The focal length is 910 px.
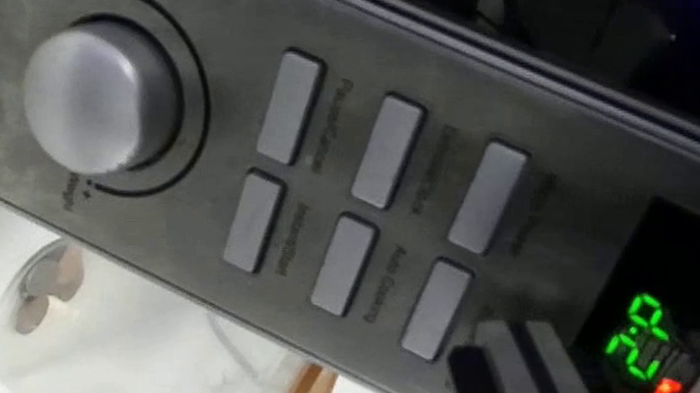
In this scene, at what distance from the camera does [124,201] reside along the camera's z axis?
0.706ft

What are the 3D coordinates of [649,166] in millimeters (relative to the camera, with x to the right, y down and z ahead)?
(56, -5, 169)

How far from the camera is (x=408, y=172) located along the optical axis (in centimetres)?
18.6

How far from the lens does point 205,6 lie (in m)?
0.192

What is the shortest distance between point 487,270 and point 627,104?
4.3cm

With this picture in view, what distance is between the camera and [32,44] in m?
0.211

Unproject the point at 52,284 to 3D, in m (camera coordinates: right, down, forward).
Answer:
(-0.139, 0.042, 0.427)

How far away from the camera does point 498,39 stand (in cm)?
17.4

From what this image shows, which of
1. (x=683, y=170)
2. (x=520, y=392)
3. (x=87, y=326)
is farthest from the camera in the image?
(x=87, y=326)

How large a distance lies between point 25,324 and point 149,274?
0.225 m

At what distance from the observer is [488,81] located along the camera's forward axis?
175 mm

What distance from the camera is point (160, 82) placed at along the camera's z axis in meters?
0.196

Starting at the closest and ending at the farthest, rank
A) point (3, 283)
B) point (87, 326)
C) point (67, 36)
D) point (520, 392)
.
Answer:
point (520, 392) → point (67, 36) → point (3, 283) → point (87, 326)

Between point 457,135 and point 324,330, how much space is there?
0.184ft

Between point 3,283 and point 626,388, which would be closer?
point 626,388

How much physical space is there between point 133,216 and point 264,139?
42mm

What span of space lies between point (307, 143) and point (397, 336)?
1.84 inches

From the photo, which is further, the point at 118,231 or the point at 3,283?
the point at 3,283

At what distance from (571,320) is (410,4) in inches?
2.79

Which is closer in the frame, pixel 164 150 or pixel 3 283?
pixel 164 150

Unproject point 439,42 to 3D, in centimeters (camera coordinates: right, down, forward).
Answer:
(1.7, -2.9, 17.7)

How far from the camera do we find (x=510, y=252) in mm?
184

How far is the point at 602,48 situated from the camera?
0.559 ft
